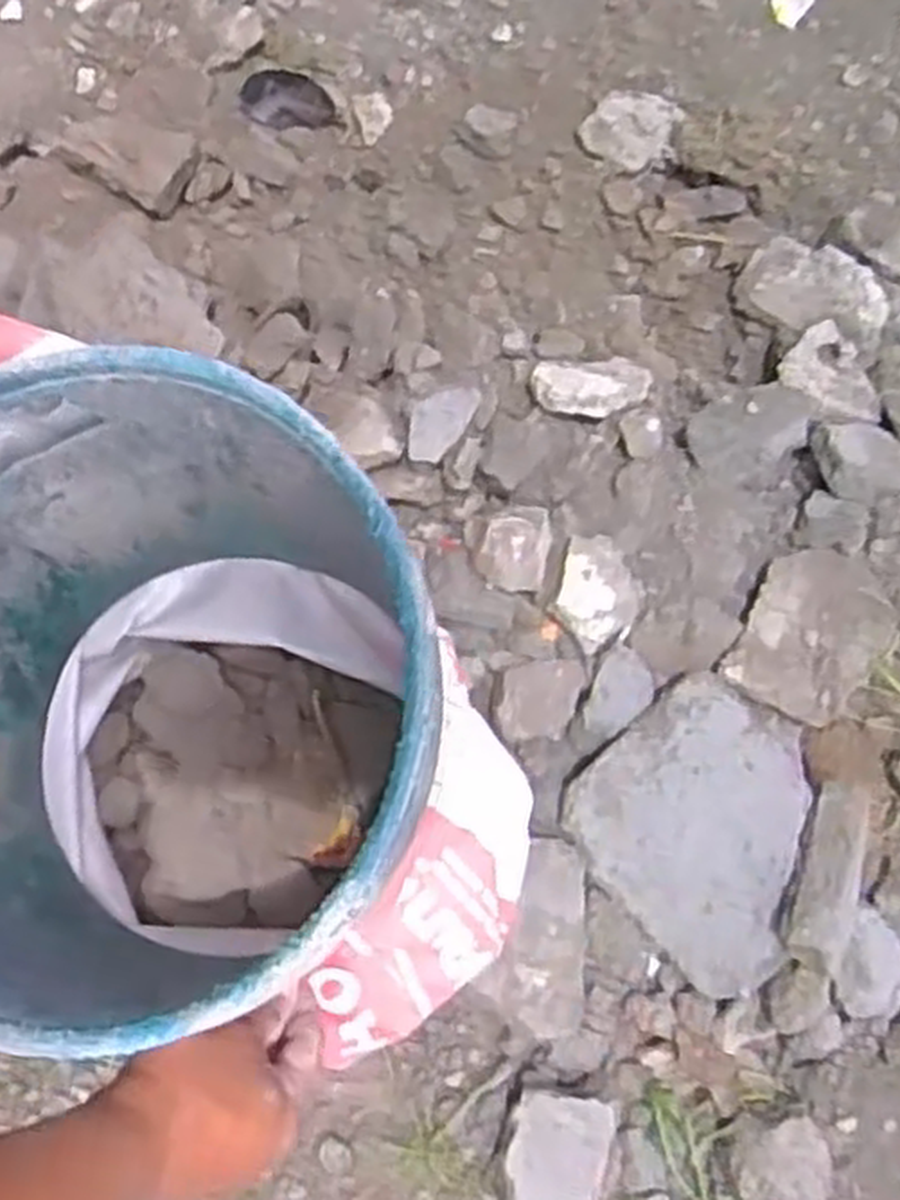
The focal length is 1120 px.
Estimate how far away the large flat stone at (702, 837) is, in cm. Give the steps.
Edges: (584, 768), (774, 972)
Physical size ≈ 21.6 cm
Size in the image = √((774 − 584)² + (972 − 768)²) = 279 px
Distance = focal length × physical size ÷ size in the image = 1120 × 21.6 ÷ 279 = 86.7 cm
